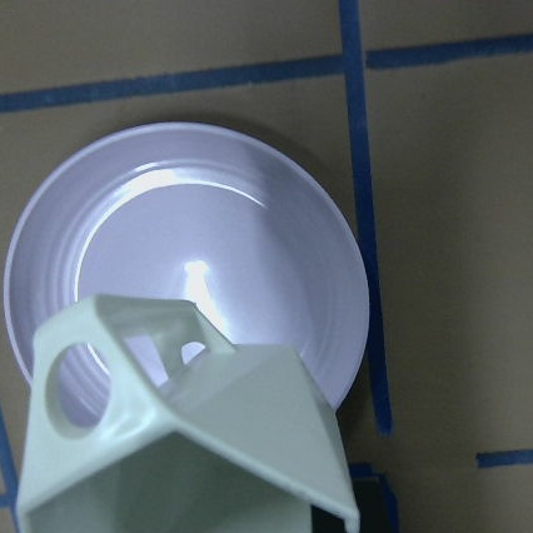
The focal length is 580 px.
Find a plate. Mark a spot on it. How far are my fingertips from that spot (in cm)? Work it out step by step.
Where the fingertips would meet: at (350, 510), depth ~ 16.0 cm
Plate: at (193, 212), depth ~ 32.3 cm
Forward = object depth - fingertip depth = 32.3 - 16.0 = 16.3 cm
Right of the fingertips ~ -7.6 cm
Down from the fingertips ~ -10.7 cm
Total distance = sqrt(forward**2 + right**2 + down**2) = sqrt(16.3**2 + (-7.6)**2 + (-10.7)**2) = 20.9 cm
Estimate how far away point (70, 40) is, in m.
0.30
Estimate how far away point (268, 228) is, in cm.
32.4
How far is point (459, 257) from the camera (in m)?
0.33
